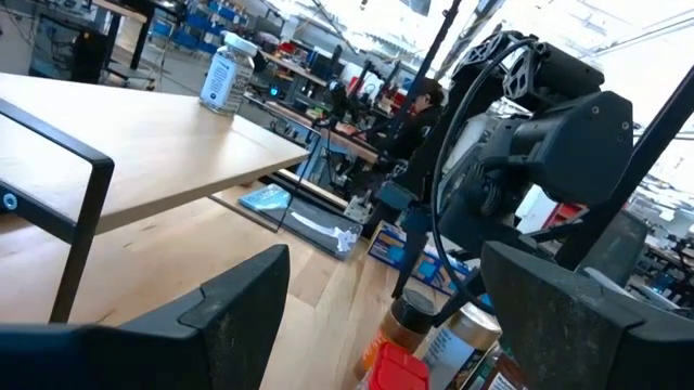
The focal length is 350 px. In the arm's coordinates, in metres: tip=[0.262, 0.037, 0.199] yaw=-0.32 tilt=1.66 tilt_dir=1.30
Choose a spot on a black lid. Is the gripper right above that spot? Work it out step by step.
Black lid: pixel (413, 309)
Where the gripper would land: below the image
Gap right in the image ≈ 0.105 m
Gap up in the image ≈ 0.196 m
Image right, in the arm's axes = (cos(yaw), sin(yaw)) = (cos(-0.32), sin(-0.32)) = (0.949, -0.315)
Image up, in the arm's axes = (-sin(yaw), cos(yaw)) = (0.315, 0.949)
Move = gap right × image right + gap up × image up = 0.105 × (0.949, -0.315) + 0.196 × (0.315, 0.949) = (0.161, 0.153) m
New position = tip + move = (0.262, 0.037) + (0.161, 0.153) = (0.423, 0.190) m
Length of the move = √(0.161² + 0.153²) = 0.222 m
Lined up (within 0.02 m)? 0.222 ≥ 0.02, so no
